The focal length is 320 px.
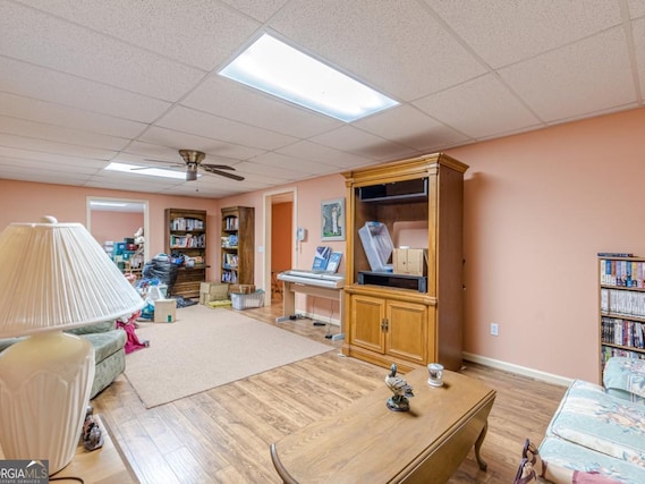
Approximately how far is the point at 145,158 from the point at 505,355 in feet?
15.5

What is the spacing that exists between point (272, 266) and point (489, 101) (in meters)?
6.58

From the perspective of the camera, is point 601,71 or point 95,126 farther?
point 95,126

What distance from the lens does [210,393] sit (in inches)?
111

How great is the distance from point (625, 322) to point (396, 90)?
2417 millimetres

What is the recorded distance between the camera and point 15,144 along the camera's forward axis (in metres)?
3.54

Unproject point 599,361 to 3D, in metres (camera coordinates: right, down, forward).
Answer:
(2.23, 0.96, 2.43)

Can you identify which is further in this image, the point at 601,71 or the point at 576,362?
the point at 576,362

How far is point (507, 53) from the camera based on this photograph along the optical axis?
5.70 ft

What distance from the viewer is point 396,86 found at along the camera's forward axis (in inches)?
84.7

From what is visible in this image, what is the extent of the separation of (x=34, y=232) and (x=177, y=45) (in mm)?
1318

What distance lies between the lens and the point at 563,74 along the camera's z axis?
1.93 m

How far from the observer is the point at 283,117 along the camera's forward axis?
272 centimetres

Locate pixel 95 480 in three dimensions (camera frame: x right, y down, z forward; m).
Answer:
(-0.66, 0.70, 0.97)

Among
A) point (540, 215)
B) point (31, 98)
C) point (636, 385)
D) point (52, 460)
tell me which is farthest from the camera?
point (540, 215)

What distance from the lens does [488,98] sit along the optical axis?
2273mm

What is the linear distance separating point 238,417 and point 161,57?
247 cm

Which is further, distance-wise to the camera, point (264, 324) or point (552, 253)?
point (264, 324)

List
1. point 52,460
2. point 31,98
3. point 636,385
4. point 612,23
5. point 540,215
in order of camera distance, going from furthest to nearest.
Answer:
point 540,215 → point 31,98 → point 636,385 → point 612,23 → point 52,460

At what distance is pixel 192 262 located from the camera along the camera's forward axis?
7310 millimetres

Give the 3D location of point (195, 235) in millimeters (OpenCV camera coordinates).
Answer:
(-2959, -160, 7626)

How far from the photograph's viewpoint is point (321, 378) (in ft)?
10.1

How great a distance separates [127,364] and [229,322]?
179 cm
